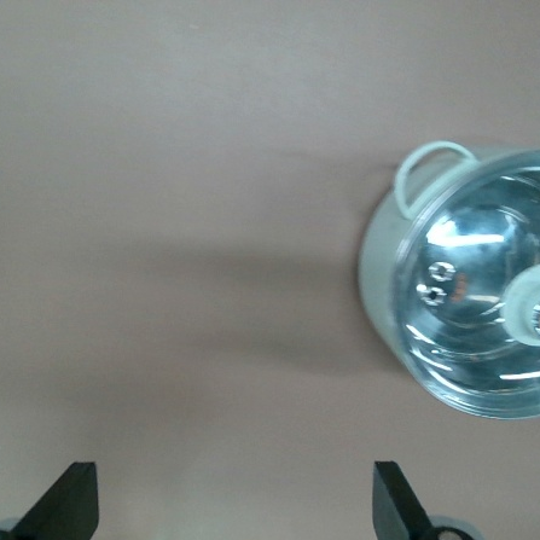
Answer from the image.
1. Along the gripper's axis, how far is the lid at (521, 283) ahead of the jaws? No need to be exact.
208 mm
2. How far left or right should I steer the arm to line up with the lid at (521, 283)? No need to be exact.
Right 211 mm
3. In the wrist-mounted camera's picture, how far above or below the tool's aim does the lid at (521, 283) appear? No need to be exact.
Up 54 mm
